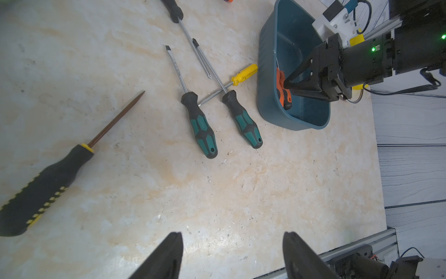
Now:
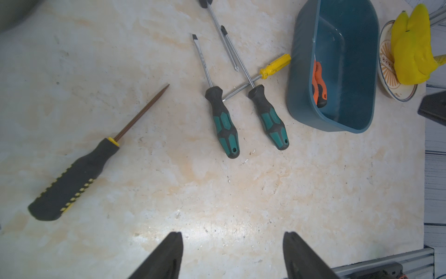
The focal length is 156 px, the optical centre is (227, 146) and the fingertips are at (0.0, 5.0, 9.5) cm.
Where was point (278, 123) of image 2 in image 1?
[251, 124]
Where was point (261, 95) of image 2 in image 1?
[234, 99]
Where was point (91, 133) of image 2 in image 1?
[61, 141]
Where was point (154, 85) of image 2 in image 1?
[129, 92]
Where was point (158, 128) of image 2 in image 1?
[135, 133]
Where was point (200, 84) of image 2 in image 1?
[176, 90]
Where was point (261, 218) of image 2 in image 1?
[243, 215]
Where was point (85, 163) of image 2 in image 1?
[56, 170]
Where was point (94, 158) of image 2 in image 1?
[65, 165]
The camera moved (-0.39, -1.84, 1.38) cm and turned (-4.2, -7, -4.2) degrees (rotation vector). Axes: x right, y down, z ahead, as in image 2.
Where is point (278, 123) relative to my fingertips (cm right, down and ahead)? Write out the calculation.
In image 1: (251, 124)
Lens distortion: small
Corrected for the turn = (251, 124) rotated by (4.2, 7, 4.2) degrees = (273, 114)
Disparity in y = 114 − 123 = -9 px, too small to triangulate
Depth by eye ≈ 25.0 cm
Right of the camera ≈ 8.1 cm
Down from the camera ≈ -3.5 cm
Offset = (right, down, depth) − fingertips = (8.1, -3.5, 25.0) − (0.0, 5.0, 9.5) = (8.1, -8.5, 15.5) cm
Is that point where the fingertips would close? no
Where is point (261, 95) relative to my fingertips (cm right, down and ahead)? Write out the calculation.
In image 1: (234, 99)
Lens distortion: small
Corrected for the turn = (234, 99) rotated by (4.2, 7, 4.2) degrees = (258, 87)
Disparity in y = 87 − 95 = -8 px, too small to triangulate
Depth by eye ≈ 25.1 cm
Right of the camera ≈ 5.4 cm
Down from the camera ≈ -7.7 cm
Offset = (right, down, depth) − fingertips = (5.4, -7.7, 25.1) − (0.0, 5.0, 9.5) = (5.4, -12.7, 15.6) cm
Is that point where the fingertips would close? no
